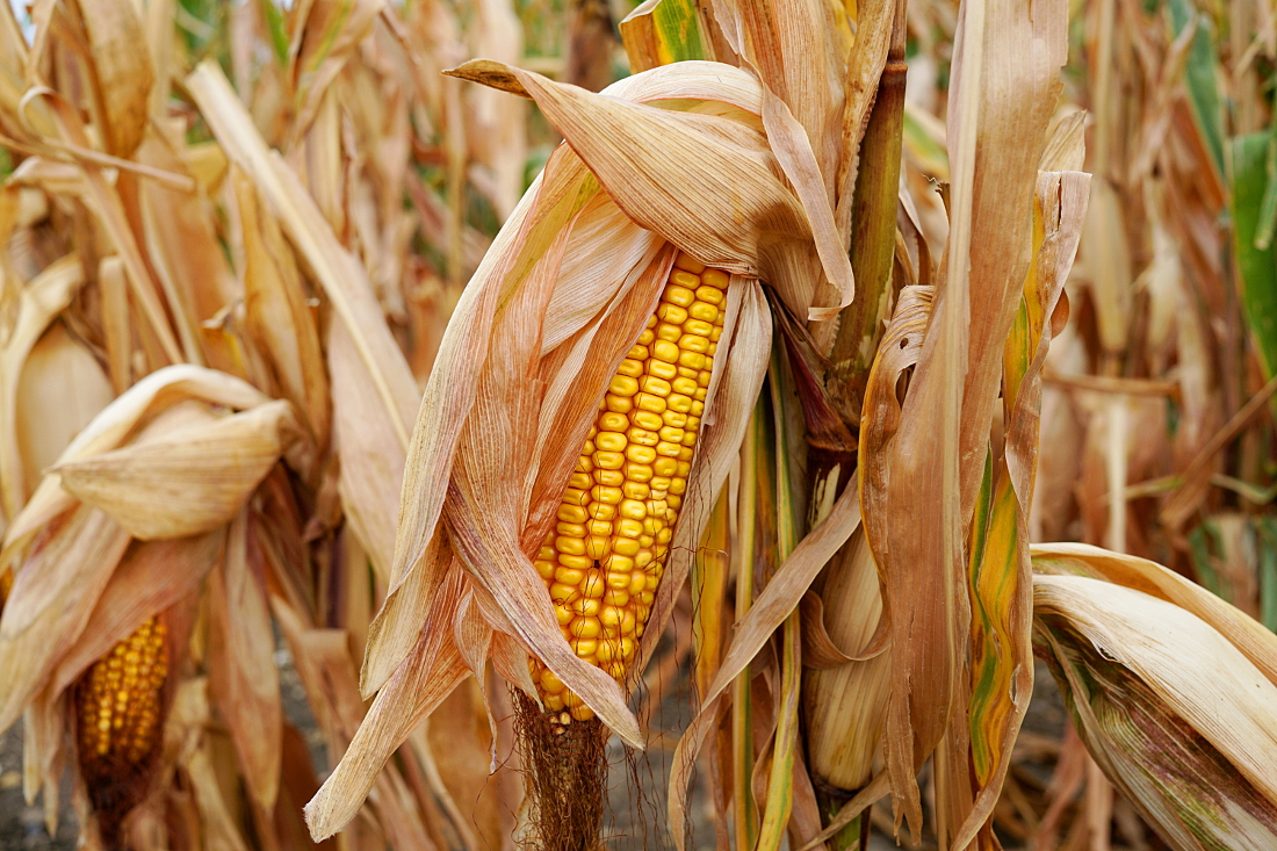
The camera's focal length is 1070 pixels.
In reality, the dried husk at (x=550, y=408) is one hundred forty-three millimetres wide.
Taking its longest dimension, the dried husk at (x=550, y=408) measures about two hundred eighty millimetres.
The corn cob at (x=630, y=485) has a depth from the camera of three hundred sixty-six millimetres.
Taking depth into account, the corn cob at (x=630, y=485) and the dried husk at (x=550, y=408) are thirty-eight millimetres apart.
